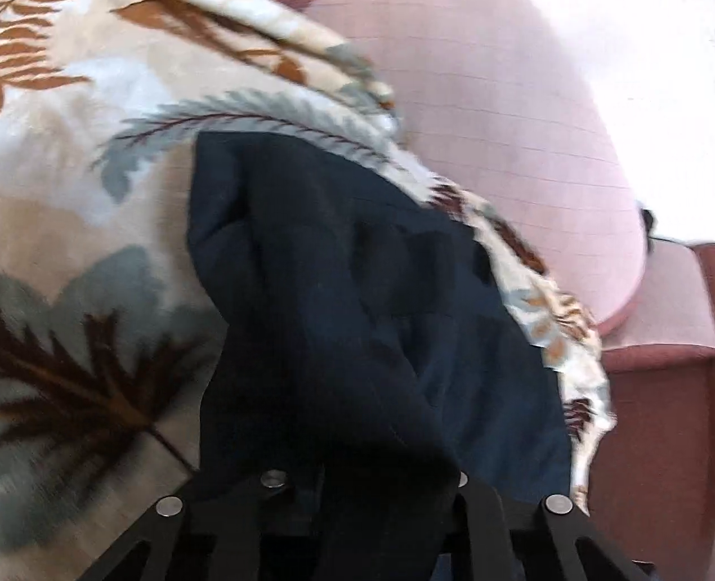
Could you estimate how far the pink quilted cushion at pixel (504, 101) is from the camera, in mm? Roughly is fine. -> I'd say 292 mm.
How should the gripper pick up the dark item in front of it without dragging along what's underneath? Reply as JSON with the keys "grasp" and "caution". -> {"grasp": "pinch a raised fold of the dark fabric and lift it slowly", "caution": "keep the fingertips shallow so they don't also catch the cloth beneath"}
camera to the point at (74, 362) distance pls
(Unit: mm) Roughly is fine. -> The point at (74, 362) sits about 109 mm away.
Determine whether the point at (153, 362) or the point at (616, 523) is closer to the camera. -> The point at (153, 362) is closest.
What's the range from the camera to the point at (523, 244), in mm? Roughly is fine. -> Estimated at 401 mm.
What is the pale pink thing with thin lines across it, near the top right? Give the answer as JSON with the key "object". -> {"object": "cushion"}
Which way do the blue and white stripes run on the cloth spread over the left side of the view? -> That cloth isn't striped; it has a pattern of leaves and fern-like fronds on a cream background.
